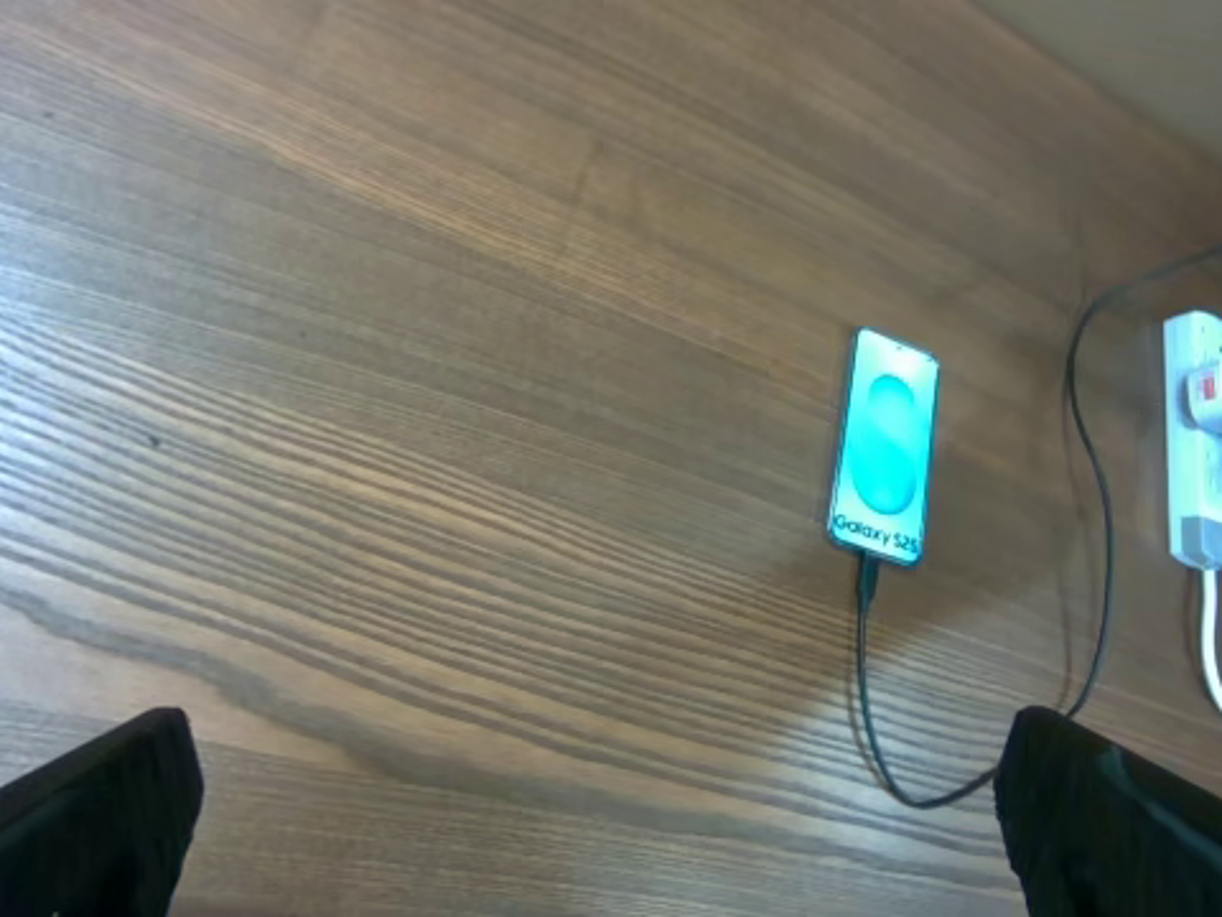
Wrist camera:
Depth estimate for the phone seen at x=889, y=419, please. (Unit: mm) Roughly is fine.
Around 533 mm

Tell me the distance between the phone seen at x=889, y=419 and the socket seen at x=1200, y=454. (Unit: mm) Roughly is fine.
Around 287 mm

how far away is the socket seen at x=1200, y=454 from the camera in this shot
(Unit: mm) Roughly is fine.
Around 624 mm

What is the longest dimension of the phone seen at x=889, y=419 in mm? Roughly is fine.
Around 143 mm

